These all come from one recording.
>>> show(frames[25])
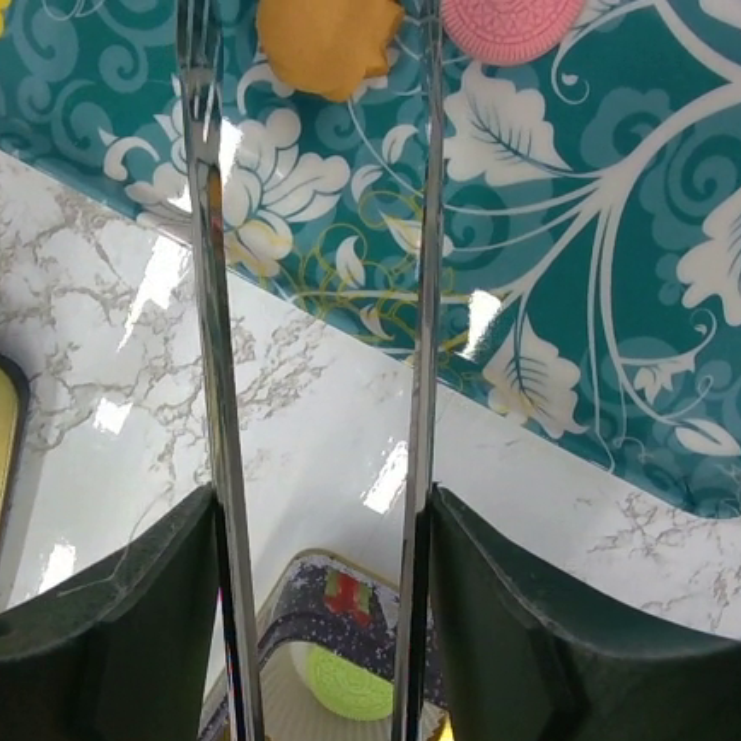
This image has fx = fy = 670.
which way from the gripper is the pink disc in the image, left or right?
right
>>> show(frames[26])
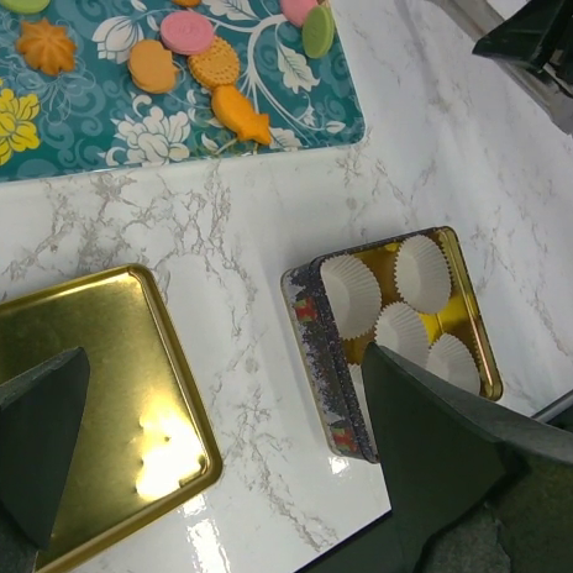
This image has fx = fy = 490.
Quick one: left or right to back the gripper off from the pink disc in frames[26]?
right
